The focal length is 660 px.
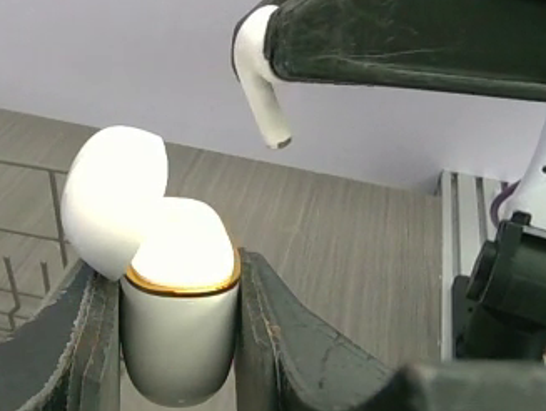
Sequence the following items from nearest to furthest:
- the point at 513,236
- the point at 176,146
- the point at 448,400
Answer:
the point at 448,400 < the point at 513,236 < the point at 176,146

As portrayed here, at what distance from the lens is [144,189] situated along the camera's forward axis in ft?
0.369

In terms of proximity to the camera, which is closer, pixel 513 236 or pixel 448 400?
pixel 448 400

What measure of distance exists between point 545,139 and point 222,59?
0.434m

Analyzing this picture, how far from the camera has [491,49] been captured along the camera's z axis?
13.8 centimetres

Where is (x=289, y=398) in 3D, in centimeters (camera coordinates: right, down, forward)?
(0.2, 2.0, 6.9)

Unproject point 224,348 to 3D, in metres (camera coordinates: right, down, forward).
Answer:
(-0.009, 0.026, 0.120)

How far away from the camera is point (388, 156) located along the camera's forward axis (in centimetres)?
84.8

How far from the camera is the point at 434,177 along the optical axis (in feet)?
2.797

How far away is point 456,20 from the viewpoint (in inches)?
5.27

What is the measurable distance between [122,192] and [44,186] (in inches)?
25.90

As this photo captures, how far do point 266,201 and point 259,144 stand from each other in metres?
0.136

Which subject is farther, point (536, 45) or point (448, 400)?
point (536, 45)

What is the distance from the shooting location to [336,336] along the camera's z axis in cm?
9.6

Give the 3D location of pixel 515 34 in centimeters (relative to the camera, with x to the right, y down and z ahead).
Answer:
(4.9, -3.5, 13.9)

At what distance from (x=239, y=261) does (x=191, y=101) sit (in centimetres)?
74.8

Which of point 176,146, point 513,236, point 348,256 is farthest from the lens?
point 176,146

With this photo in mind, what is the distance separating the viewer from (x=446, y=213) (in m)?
0.770

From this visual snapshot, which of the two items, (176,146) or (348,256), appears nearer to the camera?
(348,256)

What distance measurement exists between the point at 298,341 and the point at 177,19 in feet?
2.493

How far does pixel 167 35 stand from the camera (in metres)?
0.813

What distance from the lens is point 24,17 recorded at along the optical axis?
2.757 feet

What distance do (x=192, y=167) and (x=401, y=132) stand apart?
26.0 cm
